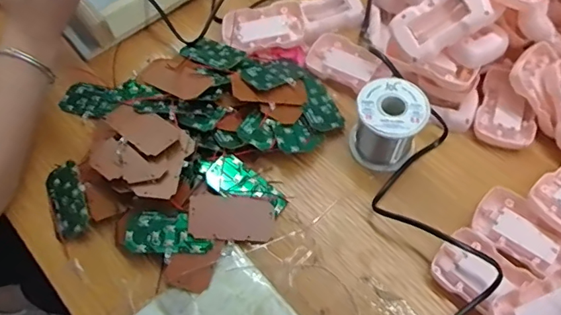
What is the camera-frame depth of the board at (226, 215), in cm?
42.7
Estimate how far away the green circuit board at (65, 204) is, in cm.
44.0
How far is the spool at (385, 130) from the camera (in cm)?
44.1
